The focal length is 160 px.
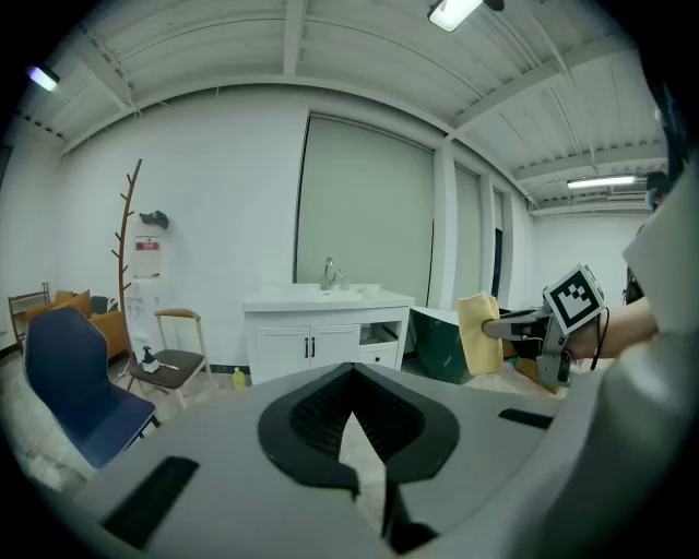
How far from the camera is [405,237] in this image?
1.711 m

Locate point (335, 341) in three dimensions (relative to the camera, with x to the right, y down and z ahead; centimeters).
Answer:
(-8.1, 34.9, 92.4)

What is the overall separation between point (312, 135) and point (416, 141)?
129.5 cm

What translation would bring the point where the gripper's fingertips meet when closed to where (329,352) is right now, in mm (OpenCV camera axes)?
(-128, 364, 810)

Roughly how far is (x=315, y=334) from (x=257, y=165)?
140.5 centimetres

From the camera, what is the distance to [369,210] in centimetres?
155.3

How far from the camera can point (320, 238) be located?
144.3 centimetres

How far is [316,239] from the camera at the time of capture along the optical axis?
4.696 feet

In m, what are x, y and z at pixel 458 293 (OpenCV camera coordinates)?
(1.512, 0.166, 2.060)

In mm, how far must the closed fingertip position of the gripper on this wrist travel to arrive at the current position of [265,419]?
75

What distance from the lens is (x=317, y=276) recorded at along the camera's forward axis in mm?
1465

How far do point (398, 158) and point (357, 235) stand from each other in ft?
3.549

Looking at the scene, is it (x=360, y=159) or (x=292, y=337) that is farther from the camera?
(x=360, y=159)

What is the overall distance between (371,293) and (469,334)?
1131 millimetres

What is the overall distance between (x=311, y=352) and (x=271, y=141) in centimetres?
170.9

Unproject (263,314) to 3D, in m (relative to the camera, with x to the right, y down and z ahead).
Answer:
(-0.440, 0.173, 0.779)

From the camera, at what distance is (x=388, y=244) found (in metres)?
1.652

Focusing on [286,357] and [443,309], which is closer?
[286,357]

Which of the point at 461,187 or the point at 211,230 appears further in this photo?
the point at 461,187

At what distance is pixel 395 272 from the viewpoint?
5.622ft

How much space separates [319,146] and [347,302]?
153.3cm

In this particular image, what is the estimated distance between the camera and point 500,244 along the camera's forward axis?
2382mm

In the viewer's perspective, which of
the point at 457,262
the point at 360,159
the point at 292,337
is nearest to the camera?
the point at 292,337

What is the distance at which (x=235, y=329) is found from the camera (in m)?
1.179

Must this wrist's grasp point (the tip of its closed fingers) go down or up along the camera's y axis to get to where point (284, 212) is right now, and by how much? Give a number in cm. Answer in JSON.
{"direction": "up", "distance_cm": 60.9}

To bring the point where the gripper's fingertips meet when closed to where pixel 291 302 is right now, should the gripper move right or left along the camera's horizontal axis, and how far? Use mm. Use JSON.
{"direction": "left", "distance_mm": 300}

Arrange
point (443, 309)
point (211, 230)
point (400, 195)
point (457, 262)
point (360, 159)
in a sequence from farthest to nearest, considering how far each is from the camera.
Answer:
point (457, 262)
point (443, 309)
point (400, 195)
point (360, 159)
point (211, 230)
